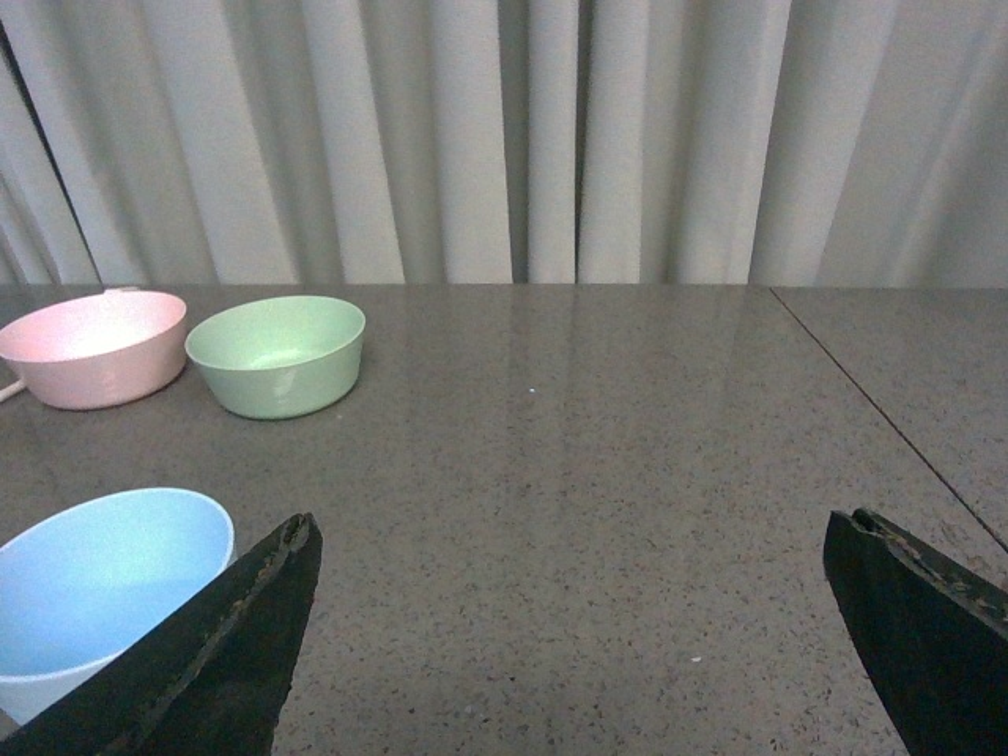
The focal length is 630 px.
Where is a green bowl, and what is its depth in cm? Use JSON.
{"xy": [285, 370], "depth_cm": 38.5}
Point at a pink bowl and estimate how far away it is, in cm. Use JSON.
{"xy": [74, 334], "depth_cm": 47.4}
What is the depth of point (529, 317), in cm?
56.1
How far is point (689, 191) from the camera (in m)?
0.604
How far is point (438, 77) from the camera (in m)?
0.542
